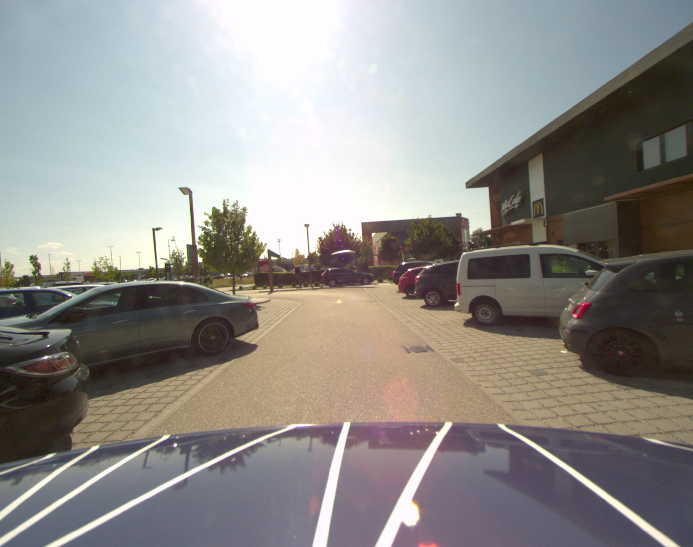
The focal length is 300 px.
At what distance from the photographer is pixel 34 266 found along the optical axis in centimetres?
4629

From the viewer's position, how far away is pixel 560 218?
2006 cm

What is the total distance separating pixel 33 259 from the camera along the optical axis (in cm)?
4611

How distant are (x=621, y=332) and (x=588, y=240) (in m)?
16.7

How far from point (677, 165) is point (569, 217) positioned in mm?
5095

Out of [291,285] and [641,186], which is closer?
[641,186]

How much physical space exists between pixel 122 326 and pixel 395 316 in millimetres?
7557

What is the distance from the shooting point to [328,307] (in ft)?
43.9

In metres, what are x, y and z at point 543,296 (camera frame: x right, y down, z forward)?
(4.08, 0.49, 6.22)

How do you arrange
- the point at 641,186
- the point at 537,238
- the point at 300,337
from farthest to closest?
the point at 537,238 > the point at 641,186 > the point at 300,337

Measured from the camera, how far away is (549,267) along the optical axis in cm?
736

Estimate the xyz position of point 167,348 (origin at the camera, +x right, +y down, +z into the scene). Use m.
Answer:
(-3.07, 1.28, 5.16)

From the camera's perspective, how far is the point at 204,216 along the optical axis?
15.3 metres

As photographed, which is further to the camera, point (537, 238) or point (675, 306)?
point (537, 238)

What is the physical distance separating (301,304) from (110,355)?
422 inches

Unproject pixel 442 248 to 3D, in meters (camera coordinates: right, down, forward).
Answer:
(10.24, -2.68, 32.06)

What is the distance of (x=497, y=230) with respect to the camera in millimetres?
26724

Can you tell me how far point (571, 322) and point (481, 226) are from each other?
67705 millimetres

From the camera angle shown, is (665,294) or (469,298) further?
(469,298)

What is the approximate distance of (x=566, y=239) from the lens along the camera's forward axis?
18.1m

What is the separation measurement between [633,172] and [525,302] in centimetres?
1460

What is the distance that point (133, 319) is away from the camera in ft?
16.2

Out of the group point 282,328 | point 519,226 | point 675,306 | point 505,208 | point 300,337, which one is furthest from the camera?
point 505,208
